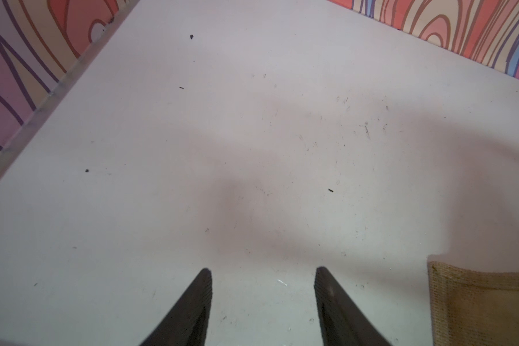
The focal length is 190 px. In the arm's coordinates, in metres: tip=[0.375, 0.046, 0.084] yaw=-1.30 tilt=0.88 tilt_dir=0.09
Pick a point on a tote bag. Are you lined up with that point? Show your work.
Tote bag: at (483, 302)
Where the gripper would land if lowered vertically: (243, 272)
Gap right in the image ≈ 0.224 m
Gap up in the image ≈ -0.026 m
Image right, in the arm's axes = (cos(yaw), sin(yaw)) = (cos(-1.30), sin(-1.30)) = (0.267, -0.964)
Image up, in the arm's axes = (-sin(yaw), cos(yaw)) = (0.964, 0.267)
Move = gap right × image right + gap up × image up = 0.224 × (0.267, -0.964) + (-0.026) × (0.964, 0.267) = (0.035, -0.223) m
Target = tip + move = (0.375, 0.046) + (0.035, -0.223) = (0.410, -0.177) m
Length of the move = √(0.035² + (-0.223)²) = 0.226 m
Lined up (within 0.02 m)? 0.226 ≥ 0.02, so no
